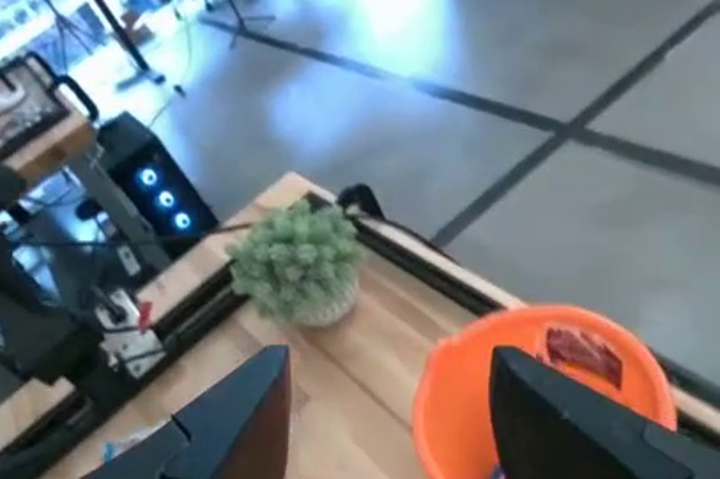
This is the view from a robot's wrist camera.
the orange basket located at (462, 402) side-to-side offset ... right: 8 centimetres
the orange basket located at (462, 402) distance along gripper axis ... 29 centimetres
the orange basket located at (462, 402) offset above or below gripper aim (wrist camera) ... down: 19 centimetres
